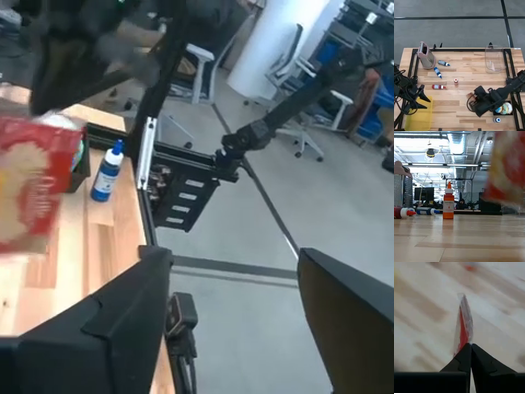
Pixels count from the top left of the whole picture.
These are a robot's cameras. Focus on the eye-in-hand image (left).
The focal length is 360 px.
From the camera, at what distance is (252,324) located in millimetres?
1768

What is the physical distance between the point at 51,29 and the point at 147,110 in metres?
0.43

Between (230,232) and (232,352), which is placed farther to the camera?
(230,232)

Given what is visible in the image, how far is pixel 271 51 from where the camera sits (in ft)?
15.04

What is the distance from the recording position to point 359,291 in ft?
0.24

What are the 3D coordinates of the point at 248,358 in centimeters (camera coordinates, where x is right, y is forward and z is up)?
(23.6, 159.2, -73.3)

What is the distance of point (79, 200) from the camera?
2.042ft

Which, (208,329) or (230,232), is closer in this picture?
(208,329)

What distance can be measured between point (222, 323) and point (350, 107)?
322.1 centimetres

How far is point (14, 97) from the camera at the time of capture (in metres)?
0.79

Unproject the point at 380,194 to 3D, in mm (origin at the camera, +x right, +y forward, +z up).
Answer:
(2267, 4311, 34)

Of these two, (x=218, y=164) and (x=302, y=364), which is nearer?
(x=218, y=164)

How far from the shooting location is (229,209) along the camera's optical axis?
2566mm

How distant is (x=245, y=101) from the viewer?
505.8cm

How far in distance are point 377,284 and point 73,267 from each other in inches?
19.22

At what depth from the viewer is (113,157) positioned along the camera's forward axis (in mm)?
600

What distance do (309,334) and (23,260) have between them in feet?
5.76
